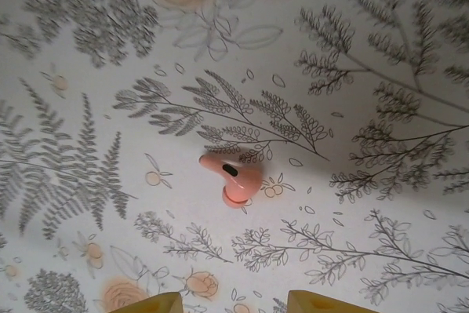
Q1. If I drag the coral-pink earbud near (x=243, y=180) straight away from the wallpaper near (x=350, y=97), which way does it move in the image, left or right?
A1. Left.

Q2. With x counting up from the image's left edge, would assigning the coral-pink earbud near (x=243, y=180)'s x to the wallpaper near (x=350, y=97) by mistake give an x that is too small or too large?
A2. Too small.

